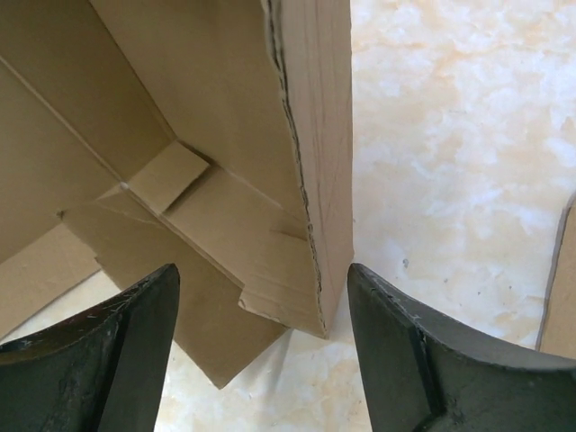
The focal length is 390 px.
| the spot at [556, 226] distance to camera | 24.6 cm |
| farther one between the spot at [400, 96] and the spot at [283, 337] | The spot at [400, 96] |
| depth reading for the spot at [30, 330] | 27.2 cm |
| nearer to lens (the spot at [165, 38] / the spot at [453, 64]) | The spot at [165, 38] |
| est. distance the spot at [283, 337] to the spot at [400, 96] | 20.6 cm |
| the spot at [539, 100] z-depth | 28.9 cm |
